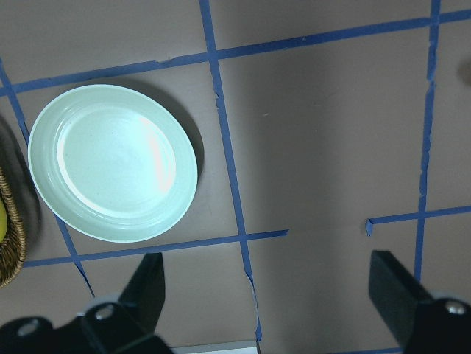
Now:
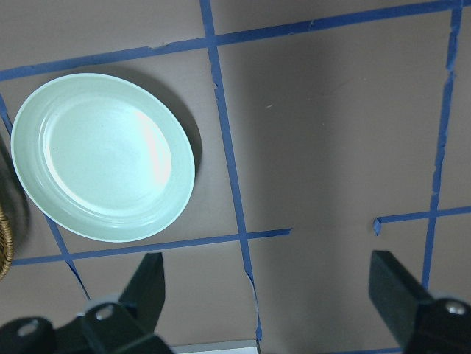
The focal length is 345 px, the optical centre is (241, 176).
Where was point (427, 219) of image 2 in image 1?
[416, 220]
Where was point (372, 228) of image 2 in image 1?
[364, 229]
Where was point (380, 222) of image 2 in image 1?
[372, 223]
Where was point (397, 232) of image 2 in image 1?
[388, 233]
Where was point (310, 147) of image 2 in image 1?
[304, 152]
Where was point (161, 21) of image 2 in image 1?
[167, 37]
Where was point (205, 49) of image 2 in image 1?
[207, 62]
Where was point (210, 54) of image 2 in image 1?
[211, 67]
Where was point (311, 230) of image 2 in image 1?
[307, 231]
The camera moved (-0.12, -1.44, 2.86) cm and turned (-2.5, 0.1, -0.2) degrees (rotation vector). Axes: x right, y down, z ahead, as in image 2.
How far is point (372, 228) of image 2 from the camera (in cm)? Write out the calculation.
In image 1: (364, 229)
Lens distortion: small
Without the rotation = (364, 229) rotated by (2.5, -0.1, 0.2) degrees = (362, 214)
Shift in y = 214 - 228 = -14 px
Pixels from centre = 214 - 176 = 38 px
Depth = (focal length × move down - pixels from centre × move ahead) / shift = (345 × (-1.44) - 38 × 2.86) / (-14) = (-496.8 - 108.68) / (-14) = -605.48 / (-14) = 43.2 cm
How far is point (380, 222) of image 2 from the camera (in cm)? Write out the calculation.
In image 1: (372, 223)
Lens distortion: small
Without the rotation = (372, 223) rotated by (2.5, -0.1, 0.2) degrees = (371, 208)
Shift in y = 208 - 222 = -14 px
Pixels from centre = 208 - 176 = 32 px
Depth = (focal length × move down - pixels from centre × move ahead) / shift = (345 × (-1.44) - 32 × 2.86) / (-14) = (-496.8 - 91.52) / (-14) = -588.32 / (-14) = 42.0 cm
